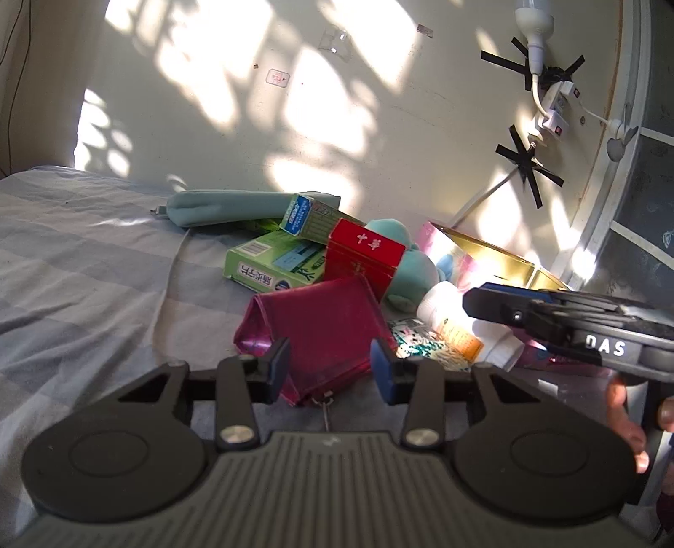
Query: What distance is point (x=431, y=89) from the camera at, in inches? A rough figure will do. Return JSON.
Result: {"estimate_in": 18}
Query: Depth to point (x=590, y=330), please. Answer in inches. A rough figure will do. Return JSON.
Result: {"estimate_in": 4}
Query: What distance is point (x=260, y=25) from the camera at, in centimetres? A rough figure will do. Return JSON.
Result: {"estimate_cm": 36}
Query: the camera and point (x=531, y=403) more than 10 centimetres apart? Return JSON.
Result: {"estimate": false}
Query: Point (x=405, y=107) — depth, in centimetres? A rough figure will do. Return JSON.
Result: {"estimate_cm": 46}
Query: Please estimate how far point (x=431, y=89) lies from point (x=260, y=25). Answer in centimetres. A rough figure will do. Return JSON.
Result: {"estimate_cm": 30}
